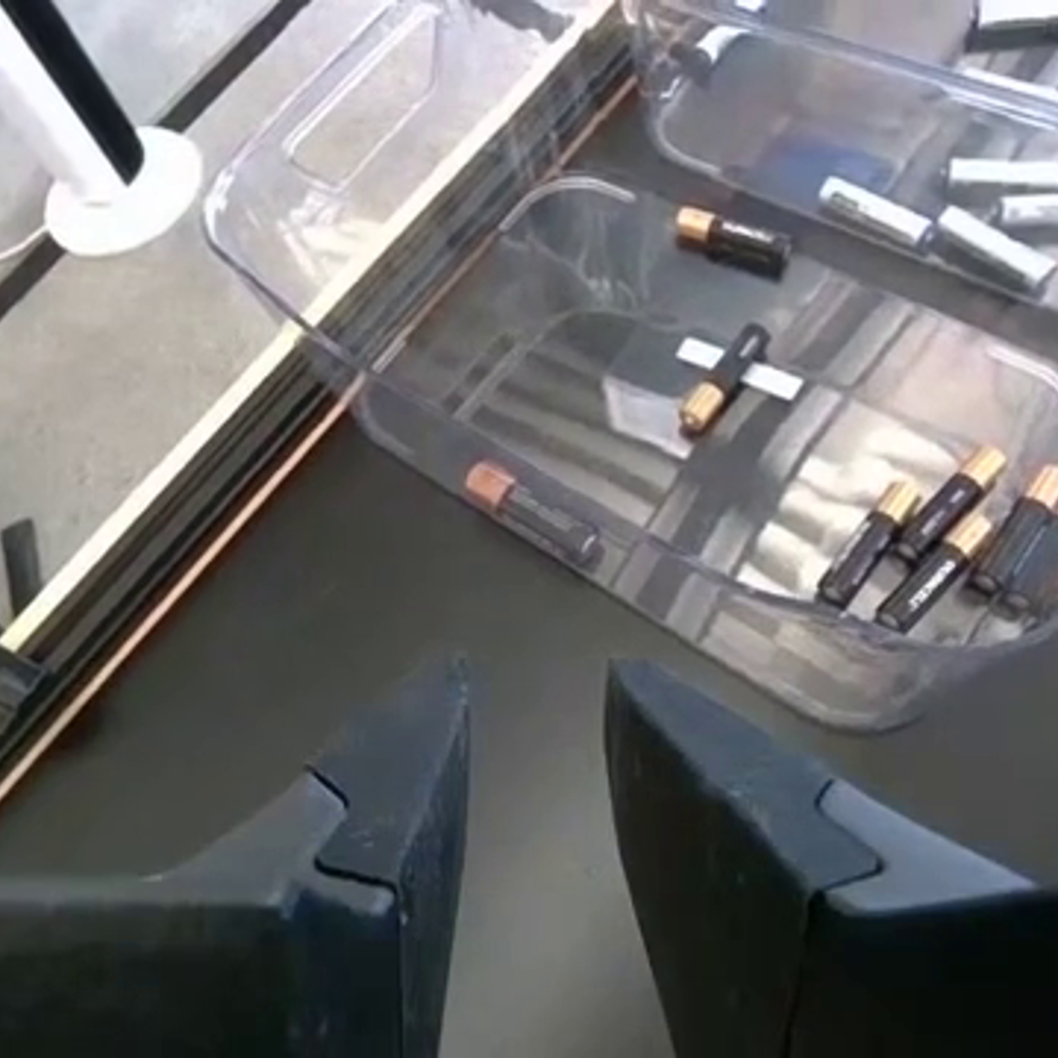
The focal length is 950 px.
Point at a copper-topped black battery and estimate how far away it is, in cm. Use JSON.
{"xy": [1003, 556], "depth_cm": 28.5}
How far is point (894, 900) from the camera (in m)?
0.056
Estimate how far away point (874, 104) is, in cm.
30.2
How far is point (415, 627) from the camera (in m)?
0.328
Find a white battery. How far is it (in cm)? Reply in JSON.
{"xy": [886, 218], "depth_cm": 34.2}
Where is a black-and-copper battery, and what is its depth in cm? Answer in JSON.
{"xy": [956, 498], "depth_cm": 29.3}
